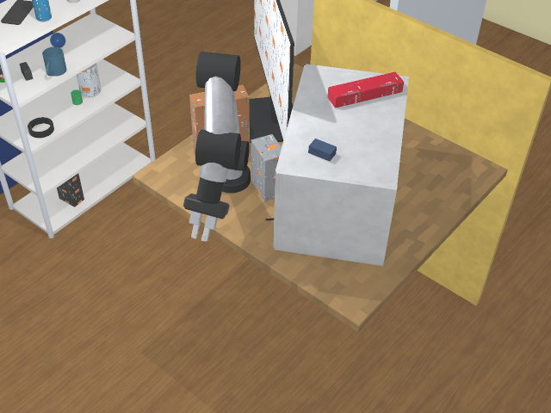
Q1. How much depth separates the block at [322, 150] from the monitor at [275, 70] (m)? Roughly is fine.
A1. 0.3m

Q2. Tell me the distance from the viewpoint to the box at [365, 89]. (in m) Roughly is fine.
A2. 2.1m

Q3. Work out how far the block at [322, 150] is from the monitor at [275, 70]. (in m) Roughly is fine.
A3. 0.4m

